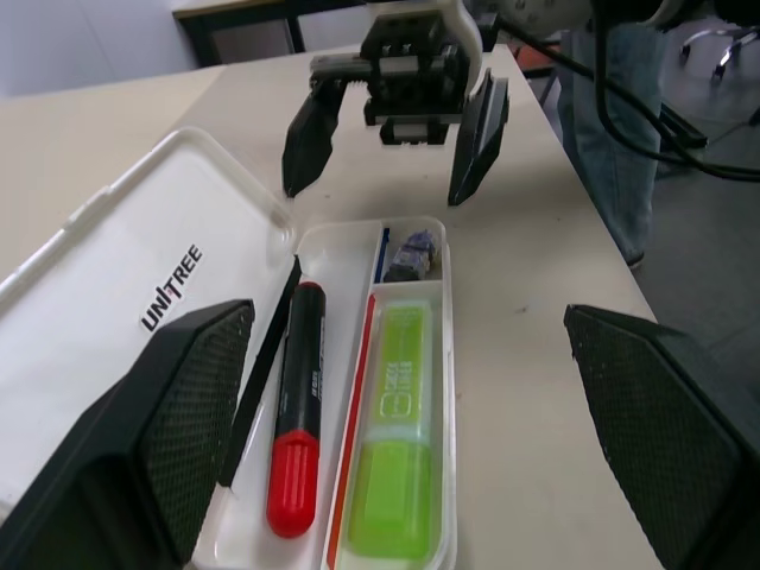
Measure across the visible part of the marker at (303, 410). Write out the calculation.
Physical span: about 1.7 cm
Endpoints: (279, 408), (319, 412)
Span in pixels = sqrt((319 - 279)^2 + (412 - 408)^2) = 40 px
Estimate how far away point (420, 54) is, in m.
0.215
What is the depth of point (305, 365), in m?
0.208
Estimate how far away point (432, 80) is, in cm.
22.1
